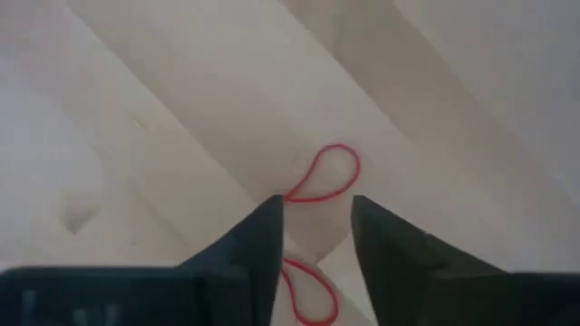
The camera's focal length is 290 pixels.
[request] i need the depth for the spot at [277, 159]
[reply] I'd estimate 18 cm.
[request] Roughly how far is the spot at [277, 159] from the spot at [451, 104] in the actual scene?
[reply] Close to 11 cm.
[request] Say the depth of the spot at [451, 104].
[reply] It's roughly 18 cm from the lens.
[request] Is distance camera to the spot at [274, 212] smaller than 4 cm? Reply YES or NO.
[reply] NO.
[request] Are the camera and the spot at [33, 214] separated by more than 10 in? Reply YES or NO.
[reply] NO.
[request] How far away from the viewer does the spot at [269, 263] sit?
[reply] The camera is 7 cm from the spot at [269, 263].
